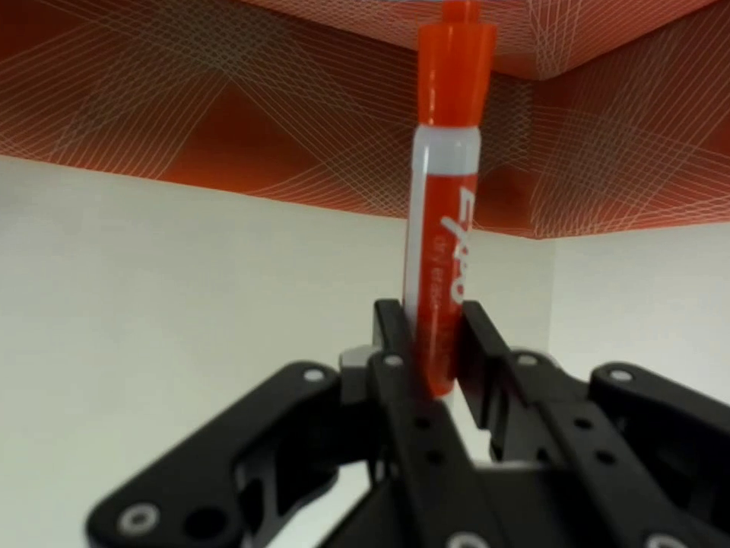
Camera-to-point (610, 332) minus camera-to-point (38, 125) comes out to 45.6 cm.
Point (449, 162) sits 13.8 cm from the camera.
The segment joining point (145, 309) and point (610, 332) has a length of 104.6 cm.
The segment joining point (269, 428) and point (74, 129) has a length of 97.4 cm.
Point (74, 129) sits 91.0 cm from the camera.
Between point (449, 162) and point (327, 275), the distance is 114.2 cm.
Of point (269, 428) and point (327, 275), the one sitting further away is point (327, 275).
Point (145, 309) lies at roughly 110.9 cm from the camera.
